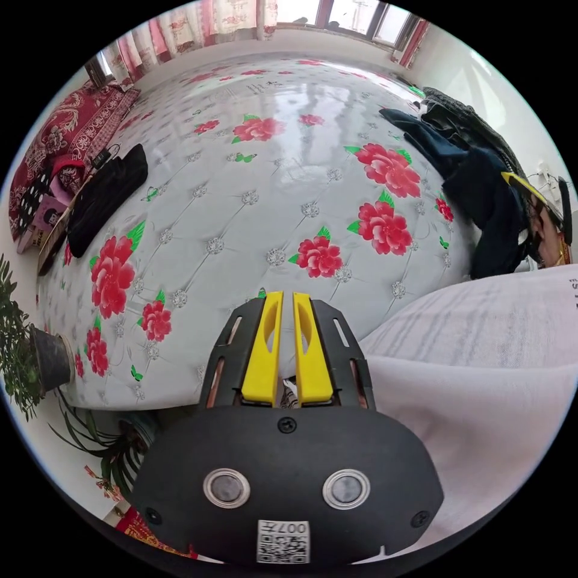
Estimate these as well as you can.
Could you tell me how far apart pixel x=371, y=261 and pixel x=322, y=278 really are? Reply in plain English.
A string stretched from pixel x=371, y=261 to pixel x=322, y=278 would measure 11.3 cm.
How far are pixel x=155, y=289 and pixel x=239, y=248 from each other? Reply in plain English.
Pixel x=155, y=289 and pixel x=239, y=248 are 20.4 cm apart.
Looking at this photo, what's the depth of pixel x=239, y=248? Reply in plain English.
Measured from the camera, pixel x=239, y=248 is 31.1 cm away.
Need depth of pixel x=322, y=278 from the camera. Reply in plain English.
Pixel x=322, y=278 is at a depth of 31.2 cm.
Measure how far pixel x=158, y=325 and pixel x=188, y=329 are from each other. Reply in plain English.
The real-world distance between pixel x=158, y=325 and pixel x=188, y=329 is approximately 7.6 cm.
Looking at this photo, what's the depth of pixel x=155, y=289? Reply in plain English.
The camera depth at pixel x=155, y=289 is 29.0 cm.
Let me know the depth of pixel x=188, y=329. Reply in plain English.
Along the camera's viewing axis, pixel x=188, y=329 is 28.5 cm out.
